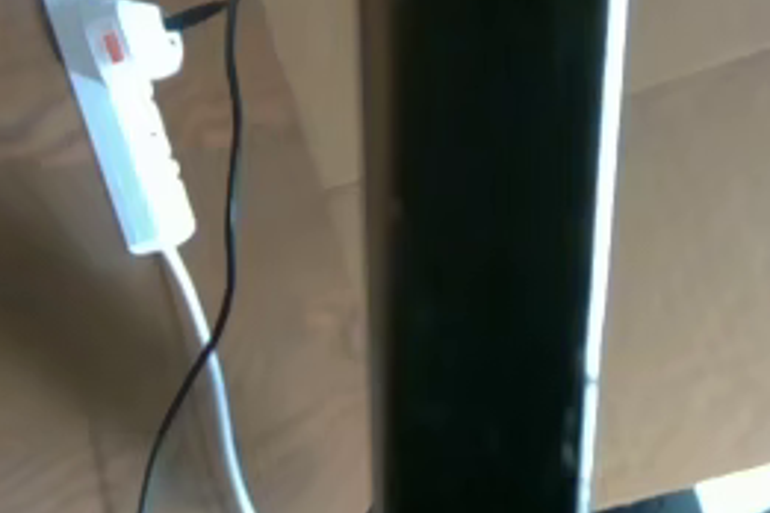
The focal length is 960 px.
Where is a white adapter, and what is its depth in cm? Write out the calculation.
Position in the image: (122, 48)
Endpoints: (79, 99), (179, 64)
Size in pixels = √((179 - 79)² + (99 - 64)²) = 106 px
True size ≈ 6.4 cm
Distance = focal length × true size / size in pixels = 960 × 6.4 / 106 = 58.0 cm
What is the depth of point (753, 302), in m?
0.929
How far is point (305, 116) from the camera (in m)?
1.019
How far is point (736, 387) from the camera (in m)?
0.946
